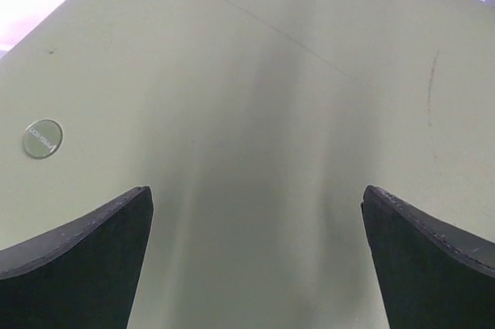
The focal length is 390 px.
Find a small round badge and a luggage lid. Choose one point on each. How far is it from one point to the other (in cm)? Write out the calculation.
Small round badge: pixel (42, 140), depth ≈ 25.8 cm
Luggage lid: pixel (265, 108), depth ≈ 25.9 cm
Gap in the image plane ≈ 14.9 cm
Depth gap = 25.9 - 25.8 = 0.1 cm
Distance = sqrt(gap in the image plane^2 + depth gap^2) = sqrt(14.9^2 + 0.1^2) = 14.9 cm
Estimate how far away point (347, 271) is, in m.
0.221
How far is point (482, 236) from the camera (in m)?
0.232
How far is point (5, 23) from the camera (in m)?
0.587
